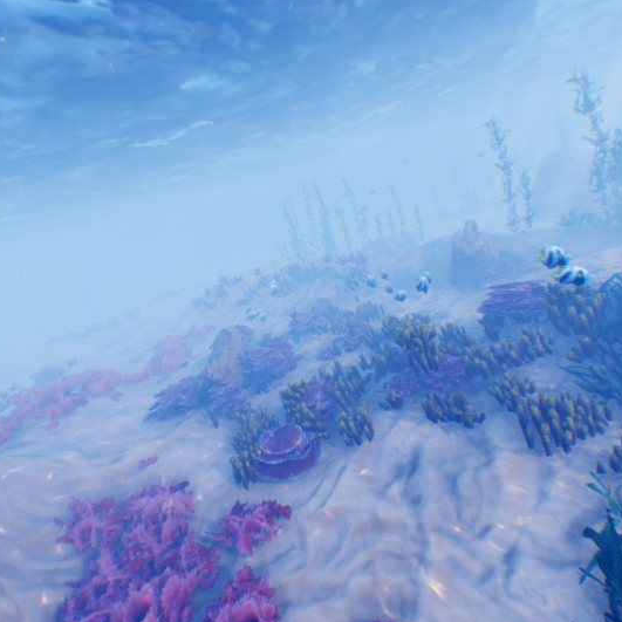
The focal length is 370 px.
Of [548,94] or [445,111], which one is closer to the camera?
[445,111]

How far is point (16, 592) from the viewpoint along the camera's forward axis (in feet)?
20.3

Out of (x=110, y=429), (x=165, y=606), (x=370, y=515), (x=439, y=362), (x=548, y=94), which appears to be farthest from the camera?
(x=548, y=94)

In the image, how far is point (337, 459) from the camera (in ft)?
29.3

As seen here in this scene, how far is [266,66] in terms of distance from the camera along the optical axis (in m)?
17.7

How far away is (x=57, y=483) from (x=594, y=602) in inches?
414

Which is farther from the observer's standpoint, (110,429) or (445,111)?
(445,111)

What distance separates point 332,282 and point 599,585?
19435 mm

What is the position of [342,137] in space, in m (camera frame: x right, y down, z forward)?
(3.69, -20.99, 44.82)

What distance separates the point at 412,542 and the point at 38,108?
20.0 metres

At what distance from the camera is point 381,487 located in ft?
25.6

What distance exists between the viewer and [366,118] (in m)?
37.7

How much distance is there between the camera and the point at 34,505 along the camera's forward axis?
7.86 metres

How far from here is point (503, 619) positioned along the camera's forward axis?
5.20 meters

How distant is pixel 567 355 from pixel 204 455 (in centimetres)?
930

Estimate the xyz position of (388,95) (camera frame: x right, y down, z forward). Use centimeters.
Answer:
(629, -1782, 3074)

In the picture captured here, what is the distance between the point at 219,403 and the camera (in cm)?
1228

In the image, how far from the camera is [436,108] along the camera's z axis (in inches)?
1719

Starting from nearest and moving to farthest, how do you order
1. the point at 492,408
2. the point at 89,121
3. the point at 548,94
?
the point at 492,408
the point at 89,121
the point at 548,94

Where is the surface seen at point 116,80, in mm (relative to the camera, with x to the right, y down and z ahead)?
(-8000, -9478, 14557)

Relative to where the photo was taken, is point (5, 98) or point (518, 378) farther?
point (5, 98)

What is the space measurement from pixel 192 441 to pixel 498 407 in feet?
27.1

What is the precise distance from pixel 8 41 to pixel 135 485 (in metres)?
13.3
